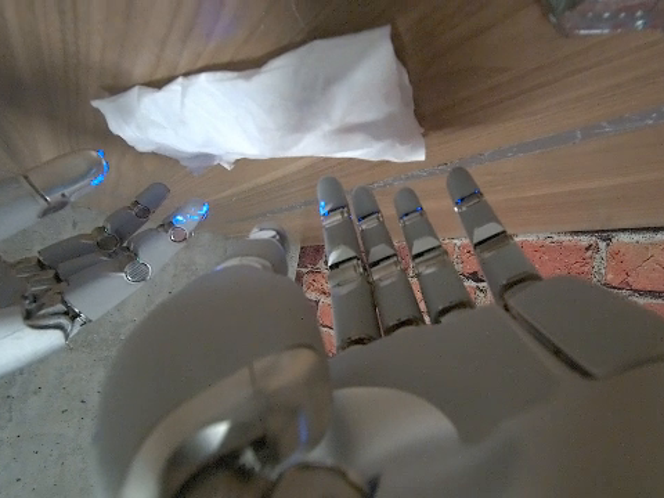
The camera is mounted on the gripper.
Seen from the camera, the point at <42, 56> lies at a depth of 18.8 cm.
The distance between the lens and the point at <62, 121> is 26.9 cm.
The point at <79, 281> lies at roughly 21.4 cm from the camera.
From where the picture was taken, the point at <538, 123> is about 17.3 cm away.
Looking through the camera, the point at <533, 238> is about 41.9 cm away.
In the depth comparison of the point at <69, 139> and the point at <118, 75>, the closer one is the point at <118, 75>.
